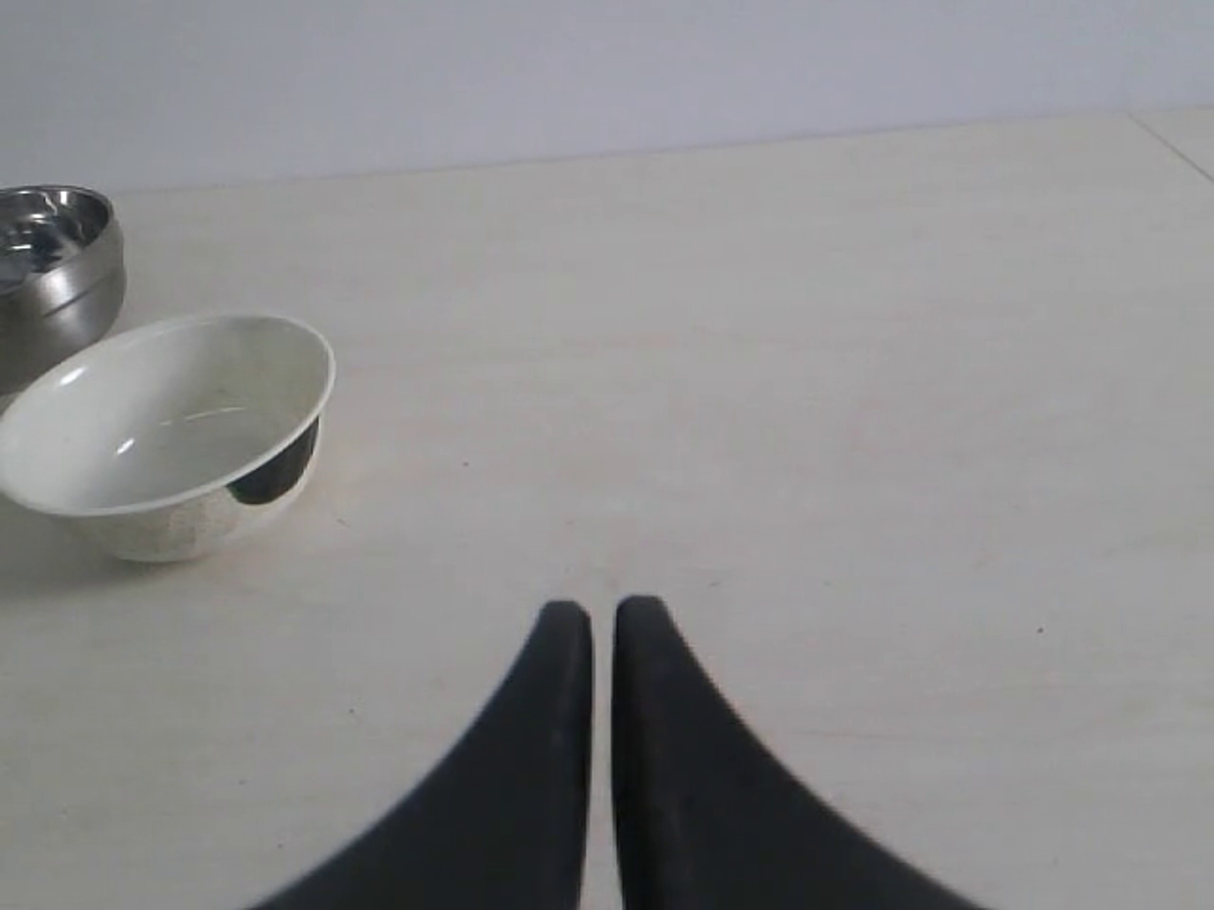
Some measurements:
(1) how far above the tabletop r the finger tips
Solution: The tips are 16.2 centimetres up.
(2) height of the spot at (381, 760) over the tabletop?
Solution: Its height is 0.0 centimetres.
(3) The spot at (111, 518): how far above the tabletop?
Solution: Its height is 4.7 centimetres.
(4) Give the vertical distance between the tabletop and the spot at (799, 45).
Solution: It's 6.6 centimetres up.
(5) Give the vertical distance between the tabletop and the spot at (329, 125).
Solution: Its height is 3.8 centimetres.
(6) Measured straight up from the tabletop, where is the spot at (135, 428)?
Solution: It's 2.2 centimetres up.
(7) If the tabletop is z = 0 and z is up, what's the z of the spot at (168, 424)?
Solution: It's 1.8 centimetres up.
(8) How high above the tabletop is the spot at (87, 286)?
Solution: Its height is 4.5 centimetres.
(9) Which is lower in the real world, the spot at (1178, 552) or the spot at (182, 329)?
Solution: The spot at (1178, 552) is lower.
